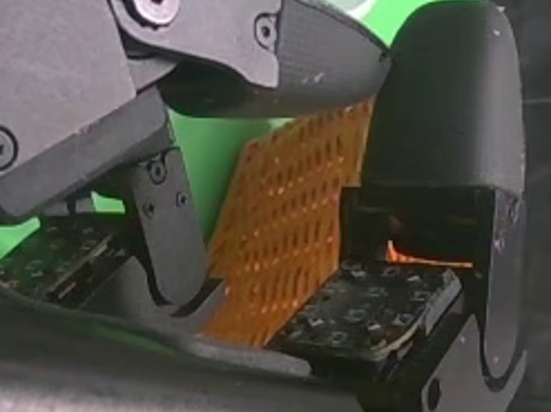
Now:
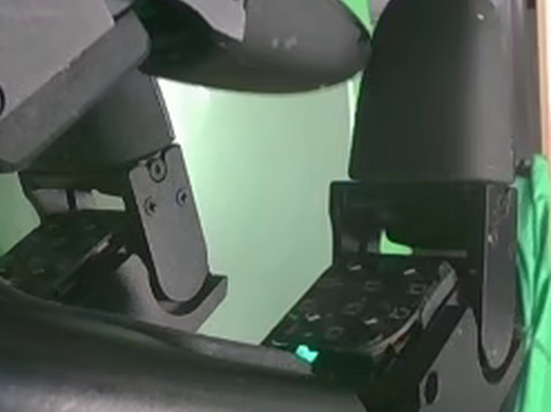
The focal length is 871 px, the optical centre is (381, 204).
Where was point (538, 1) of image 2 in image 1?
out of view
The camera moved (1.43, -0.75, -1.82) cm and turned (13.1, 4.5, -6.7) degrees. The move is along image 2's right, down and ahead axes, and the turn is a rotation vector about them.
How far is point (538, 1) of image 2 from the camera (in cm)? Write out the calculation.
Match in image 1: out of view, so can't triangulate
Estimated depth ≈ 197.6 cm
